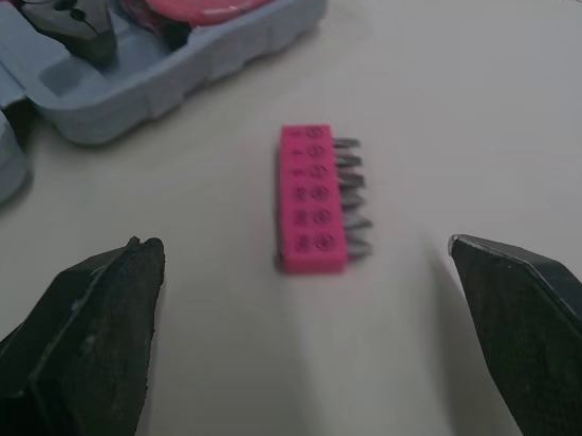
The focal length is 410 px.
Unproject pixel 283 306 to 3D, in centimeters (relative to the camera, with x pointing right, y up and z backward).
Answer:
(-0.2, -2.1, -10.0)

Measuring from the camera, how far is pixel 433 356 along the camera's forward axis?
3.60 inches

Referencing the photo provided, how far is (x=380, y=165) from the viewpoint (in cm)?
12.2

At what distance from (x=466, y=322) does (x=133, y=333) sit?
0.239ft

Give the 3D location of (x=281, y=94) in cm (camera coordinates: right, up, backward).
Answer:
(-0.3, 4.3, -14.3)

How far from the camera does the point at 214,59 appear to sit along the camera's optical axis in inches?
5.39

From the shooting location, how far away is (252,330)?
0.097 meters

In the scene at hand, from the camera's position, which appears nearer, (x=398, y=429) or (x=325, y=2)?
(x=398, y=429)

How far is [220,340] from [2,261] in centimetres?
6.3

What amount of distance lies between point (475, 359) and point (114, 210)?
0.099 meters

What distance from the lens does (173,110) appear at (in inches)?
5.49

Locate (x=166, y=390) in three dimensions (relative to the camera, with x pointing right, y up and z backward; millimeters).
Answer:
(-27, -37, -89)

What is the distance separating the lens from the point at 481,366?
0.090 metres

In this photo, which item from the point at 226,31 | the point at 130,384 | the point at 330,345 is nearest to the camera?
the point at 130,384

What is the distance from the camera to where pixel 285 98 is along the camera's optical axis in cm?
14.2

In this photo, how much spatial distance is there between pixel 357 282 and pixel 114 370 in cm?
5.8

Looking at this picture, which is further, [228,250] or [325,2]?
[325,2]

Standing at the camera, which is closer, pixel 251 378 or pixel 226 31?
pixel 251 378

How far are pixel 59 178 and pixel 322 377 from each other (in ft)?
0.315

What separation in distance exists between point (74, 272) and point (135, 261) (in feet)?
0.046

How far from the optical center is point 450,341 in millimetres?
94

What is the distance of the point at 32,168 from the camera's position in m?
0.126

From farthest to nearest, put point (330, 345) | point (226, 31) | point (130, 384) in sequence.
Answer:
point (226, 31)
point (330, 345)
point (130, 384)
